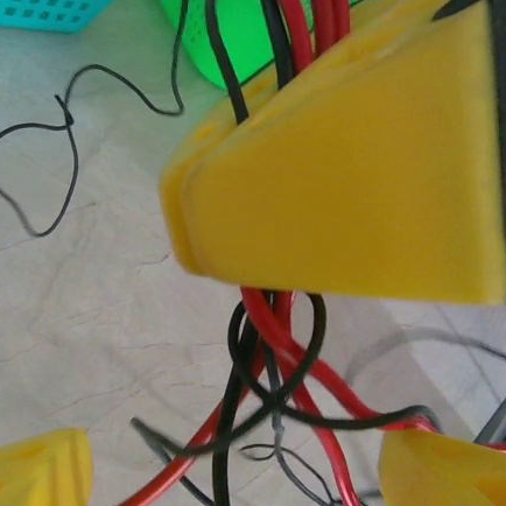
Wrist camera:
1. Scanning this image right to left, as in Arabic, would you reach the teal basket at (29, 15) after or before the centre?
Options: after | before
after
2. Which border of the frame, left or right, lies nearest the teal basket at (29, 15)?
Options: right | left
left
